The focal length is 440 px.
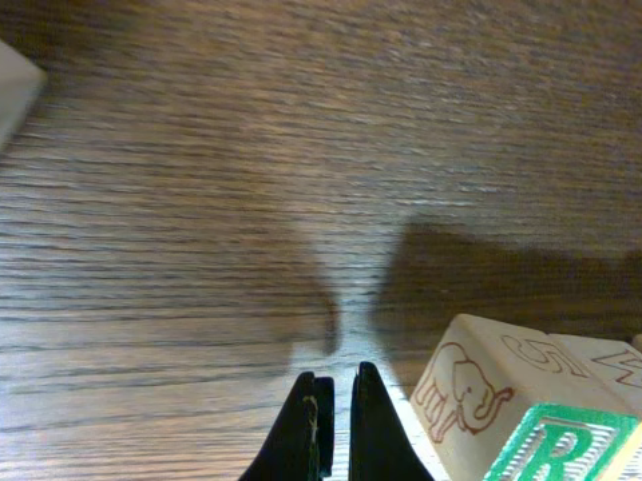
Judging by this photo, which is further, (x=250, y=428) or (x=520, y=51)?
(x=250, y=428)

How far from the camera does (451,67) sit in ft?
0.275

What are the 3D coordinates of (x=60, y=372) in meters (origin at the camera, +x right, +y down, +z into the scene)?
(-0.055, 0.028, 0.092)

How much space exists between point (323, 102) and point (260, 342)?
0.054 metres

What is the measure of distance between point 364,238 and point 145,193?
1.77 inches

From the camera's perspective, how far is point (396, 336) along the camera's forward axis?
0.350 feet

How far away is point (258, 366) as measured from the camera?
10.2cm

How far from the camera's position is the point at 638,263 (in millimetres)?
114

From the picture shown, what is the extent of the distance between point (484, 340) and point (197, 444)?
0.243ft

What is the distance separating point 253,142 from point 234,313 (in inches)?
1.47

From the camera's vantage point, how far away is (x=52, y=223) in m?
0.080

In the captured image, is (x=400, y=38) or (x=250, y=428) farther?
(x=250, y=428)

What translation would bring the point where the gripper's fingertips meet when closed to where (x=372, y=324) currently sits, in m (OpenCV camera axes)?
(0.012, -0.014, 0.009)

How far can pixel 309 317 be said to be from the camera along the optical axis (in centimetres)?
9.9

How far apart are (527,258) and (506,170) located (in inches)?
0.97

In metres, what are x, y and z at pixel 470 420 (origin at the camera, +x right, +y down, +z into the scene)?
(0.032, 0.039, 0.093)

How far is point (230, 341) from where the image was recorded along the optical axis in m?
0.098

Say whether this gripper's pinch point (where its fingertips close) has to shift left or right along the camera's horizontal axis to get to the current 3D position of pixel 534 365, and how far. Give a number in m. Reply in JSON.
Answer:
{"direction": "right", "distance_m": 0.047}

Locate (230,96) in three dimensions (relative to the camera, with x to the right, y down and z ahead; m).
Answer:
(-0.016, -0.026, 0.078)

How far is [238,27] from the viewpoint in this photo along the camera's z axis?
74 mm

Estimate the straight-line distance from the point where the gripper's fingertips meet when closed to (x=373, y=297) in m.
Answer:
0.025

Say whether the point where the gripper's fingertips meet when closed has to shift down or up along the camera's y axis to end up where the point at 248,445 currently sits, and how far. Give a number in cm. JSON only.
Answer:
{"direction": "down", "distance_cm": 1.9}

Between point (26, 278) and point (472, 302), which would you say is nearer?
point (26, 278)

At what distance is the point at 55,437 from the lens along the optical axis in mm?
98
